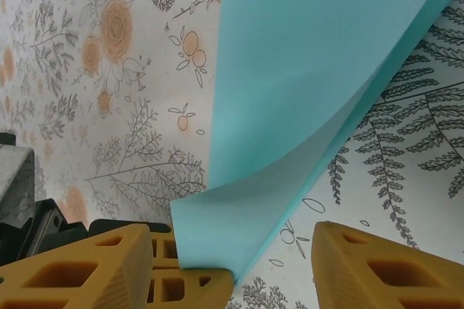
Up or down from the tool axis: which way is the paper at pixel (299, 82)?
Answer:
The gripper should go up.
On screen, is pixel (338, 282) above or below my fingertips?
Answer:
In the image, pixel (338, 282) is below the fingertips.
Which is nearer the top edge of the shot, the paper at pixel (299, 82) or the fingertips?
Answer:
The paper at pixel (299, 82) is nearer the top of the shot than the fingertips.
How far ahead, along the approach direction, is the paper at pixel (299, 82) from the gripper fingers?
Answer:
About 5.4 centimeters.
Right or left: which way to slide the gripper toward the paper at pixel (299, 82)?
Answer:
From what I can see, right.
